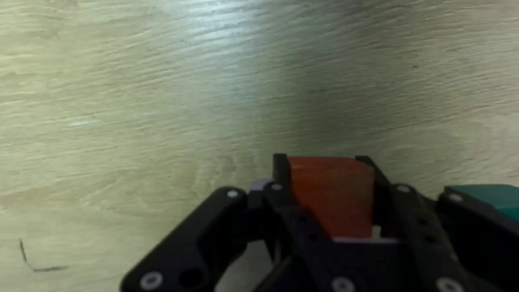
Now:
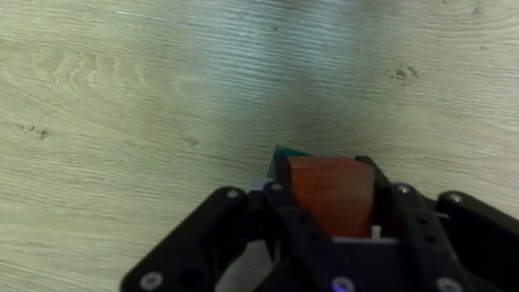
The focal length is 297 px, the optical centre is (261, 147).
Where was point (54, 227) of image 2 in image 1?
out of view
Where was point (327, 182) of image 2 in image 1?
moved
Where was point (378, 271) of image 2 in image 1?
on the gripper
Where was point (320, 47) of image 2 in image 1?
[466, 68]
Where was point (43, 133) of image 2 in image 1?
hidden
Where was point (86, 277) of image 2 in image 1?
out of view
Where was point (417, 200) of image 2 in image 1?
on the gripper
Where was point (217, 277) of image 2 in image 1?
on the gripper
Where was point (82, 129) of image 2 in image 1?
hidden
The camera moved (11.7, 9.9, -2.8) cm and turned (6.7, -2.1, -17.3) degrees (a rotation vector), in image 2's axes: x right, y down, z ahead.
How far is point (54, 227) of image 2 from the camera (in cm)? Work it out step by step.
Same point in image 1: out of view, so can't triangulate
Depth ≈ 24.9 cm
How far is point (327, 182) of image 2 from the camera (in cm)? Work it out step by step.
Same point in image 1: it moved, so can't triangulate
Depth ≈ 13.8 cm
